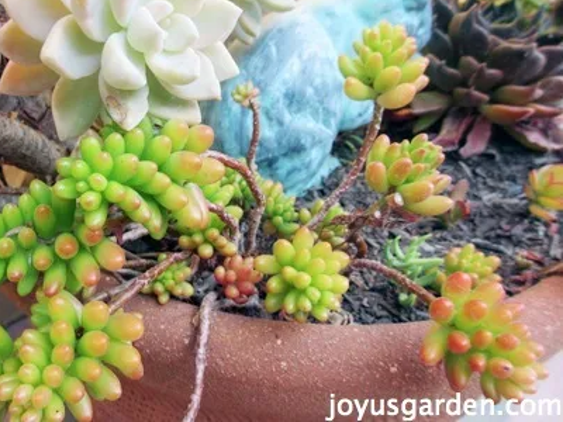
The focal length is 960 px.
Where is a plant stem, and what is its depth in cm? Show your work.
Location: (353, 168)
Edge pixels: (313, 228), (382, 107)
Size in the image = sqrt((382 - 313)^2 + (228 - 107)^2) = 139 px
Physical size: about 5.7 cm
Depth = focal length * physical size / size in the image = 960 * 5.7 / 139 = 39.4 cm
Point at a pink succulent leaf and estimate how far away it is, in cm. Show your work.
Location: (505, 113)
Edge pixels: (480, 111), (532, 114)
Size in the image = sqrt((532 - 480)^2 + (114 - 111)^2) = 52 px
Physical size: about 2.9 cm
Depth = focal length * physical size / size in the image = 960 * 2.9 / 52 = 53.5 cm
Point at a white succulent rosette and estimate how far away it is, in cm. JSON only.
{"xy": [120, 23], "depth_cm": 35.4}
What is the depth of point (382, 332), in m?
0.367
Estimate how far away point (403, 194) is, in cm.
36.6
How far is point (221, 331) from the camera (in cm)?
36.9
